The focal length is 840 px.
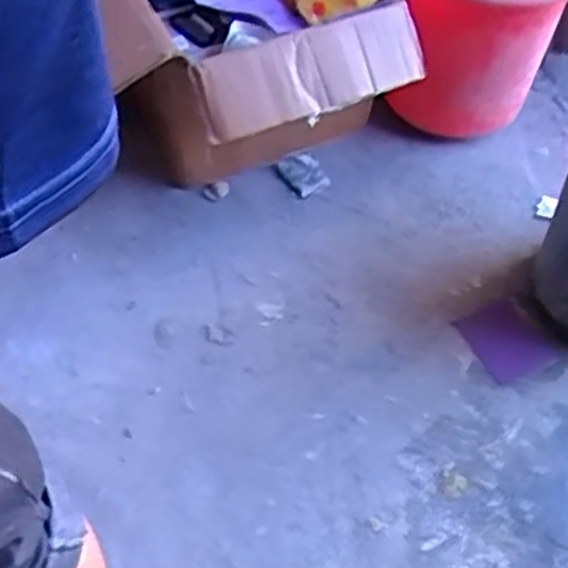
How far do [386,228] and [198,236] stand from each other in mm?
328

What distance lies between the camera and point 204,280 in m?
1.43

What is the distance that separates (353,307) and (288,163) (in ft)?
1.06

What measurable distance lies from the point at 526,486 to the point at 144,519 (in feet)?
1.81

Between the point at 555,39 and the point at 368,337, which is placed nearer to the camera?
the point at 368,337

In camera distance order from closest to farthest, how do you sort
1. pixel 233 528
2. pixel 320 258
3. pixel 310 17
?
pixel 233 528 → pixel 310 17 → pixel 320 258

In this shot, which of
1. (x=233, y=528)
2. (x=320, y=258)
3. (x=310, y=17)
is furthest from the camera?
(x=320, y=258)

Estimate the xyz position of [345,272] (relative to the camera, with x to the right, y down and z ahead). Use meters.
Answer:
(0.105, -0.020, 1.424)

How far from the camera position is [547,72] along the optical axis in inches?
62.97

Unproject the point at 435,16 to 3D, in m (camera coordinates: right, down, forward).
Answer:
(0.240, -0.425, 1.322)

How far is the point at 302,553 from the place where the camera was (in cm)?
117.8

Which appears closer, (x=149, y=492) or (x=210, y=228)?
(x=149, y=492)

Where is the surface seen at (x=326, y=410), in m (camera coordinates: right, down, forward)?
(0.064, 0.191, 1.268)

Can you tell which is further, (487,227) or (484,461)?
(487,227)

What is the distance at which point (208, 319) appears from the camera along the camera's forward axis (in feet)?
4.57

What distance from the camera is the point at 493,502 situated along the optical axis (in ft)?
3.95

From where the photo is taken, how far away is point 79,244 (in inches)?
56.94

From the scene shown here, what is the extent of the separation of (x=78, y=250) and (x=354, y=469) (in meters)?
0.60

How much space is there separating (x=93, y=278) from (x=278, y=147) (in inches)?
15.06

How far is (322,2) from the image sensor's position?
1.30 m

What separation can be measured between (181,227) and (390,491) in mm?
594

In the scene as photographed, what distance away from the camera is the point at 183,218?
150.9 cm

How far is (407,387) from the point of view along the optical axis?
1.31 meters
